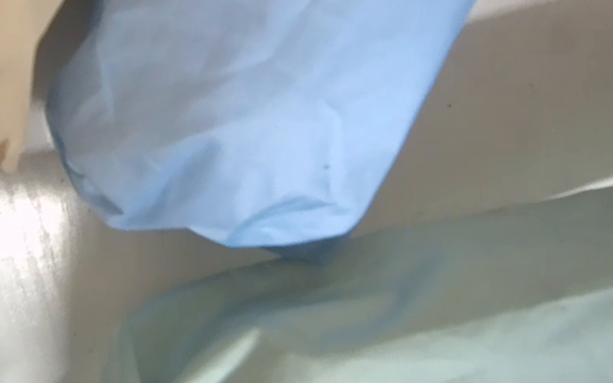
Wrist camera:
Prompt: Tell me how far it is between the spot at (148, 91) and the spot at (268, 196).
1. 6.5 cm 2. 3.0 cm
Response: 2.

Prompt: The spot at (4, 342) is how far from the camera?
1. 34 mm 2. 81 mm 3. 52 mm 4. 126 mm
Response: 4.

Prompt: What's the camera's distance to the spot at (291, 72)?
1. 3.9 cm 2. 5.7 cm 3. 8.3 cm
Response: 3.

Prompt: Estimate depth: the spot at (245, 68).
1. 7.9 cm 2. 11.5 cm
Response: 1.

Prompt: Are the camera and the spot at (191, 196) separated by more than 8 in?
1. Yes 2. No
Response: 2.

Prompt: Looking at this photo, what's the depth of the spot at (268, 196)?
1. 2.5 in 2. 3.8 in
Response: 2.

